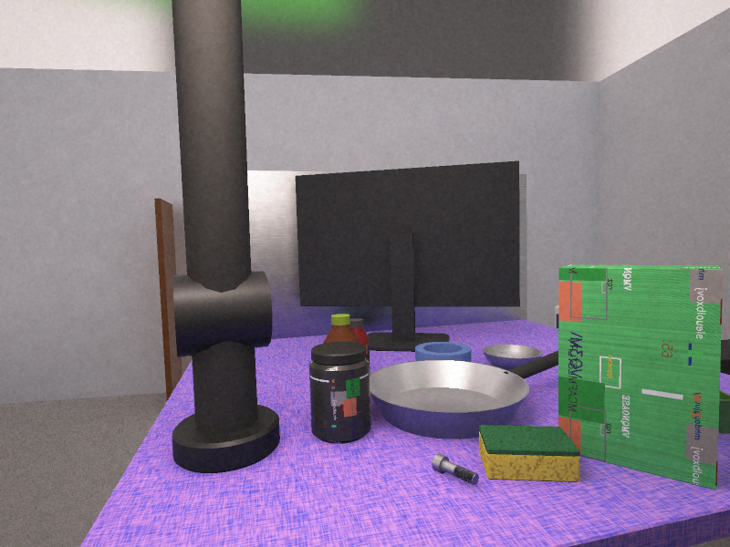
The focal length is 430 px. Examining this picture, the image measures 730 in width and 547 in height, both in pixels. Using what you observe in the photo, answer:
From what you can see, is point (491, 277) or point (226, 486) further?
point (491, 277)

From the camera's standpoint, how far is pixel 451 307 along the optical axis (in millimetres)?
1309

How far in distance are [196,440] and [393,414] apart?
0.807ft

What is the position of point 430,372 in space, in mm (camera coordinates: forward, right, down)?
(750, 115, 174)

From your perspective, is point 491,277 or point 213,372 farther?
point 491,277

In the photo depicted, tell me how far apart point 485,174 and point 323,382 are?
2.276ft

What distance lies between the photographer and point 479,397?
0.683 m

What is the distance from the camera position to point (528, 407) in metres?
0.646

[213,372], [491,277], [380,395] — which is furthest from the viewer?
[491,277]

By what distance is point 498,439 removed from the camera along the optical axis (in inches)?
18.56

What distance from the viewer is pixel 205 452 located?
1.569 ft

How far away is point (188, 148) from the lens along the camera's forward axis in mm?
477

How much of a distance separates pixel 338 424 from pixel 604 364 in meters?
0.320

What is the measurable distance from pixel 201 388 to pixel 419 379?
377 mm

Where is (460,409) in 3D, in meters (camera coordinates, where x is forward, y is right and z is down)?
(0.637, 0.143, 0.204)

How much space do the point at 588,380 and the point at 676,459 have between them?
0.353 feet

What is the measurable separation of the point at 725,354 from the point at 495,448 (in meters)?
1.773

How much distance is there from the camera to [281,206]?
3.833 ft

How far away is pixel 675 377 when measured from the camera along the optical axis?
437 millimetres

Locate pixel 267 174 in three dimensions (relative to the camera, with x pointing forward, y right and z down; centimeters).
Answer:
(115.5, -26.3, -26.8)

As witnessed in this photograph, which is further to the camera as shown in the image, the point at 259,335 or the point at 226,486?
the point at 259,335

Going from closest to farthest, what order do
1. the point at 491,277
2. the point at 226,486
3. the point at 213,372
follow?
the point at 226,486 < the point at 213,372 < the point at 491,277

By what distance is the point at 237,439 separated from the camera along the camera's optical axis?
1.604 ft
